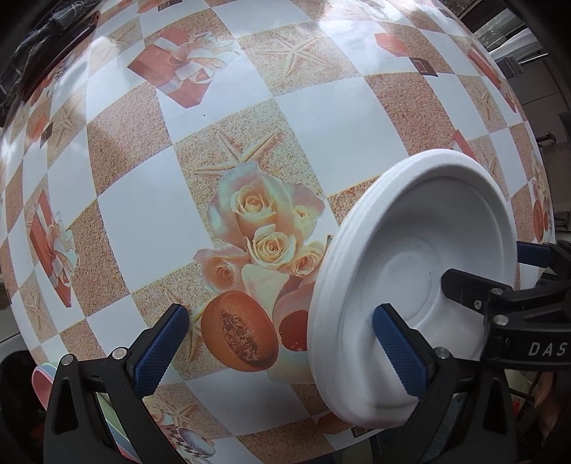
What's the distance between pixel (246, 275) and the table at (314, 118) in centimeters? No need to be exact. Estimated: 9 centimeters.
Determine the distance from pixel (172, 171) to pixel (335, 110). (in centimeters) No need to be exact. It comes to 9 centimeters.
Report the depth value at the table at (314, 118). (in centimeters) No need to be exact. Looks like 10 centimeters.
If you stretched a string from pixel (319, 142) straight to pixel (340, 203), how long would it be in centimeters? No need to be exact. That's roughly 3 centimeters.
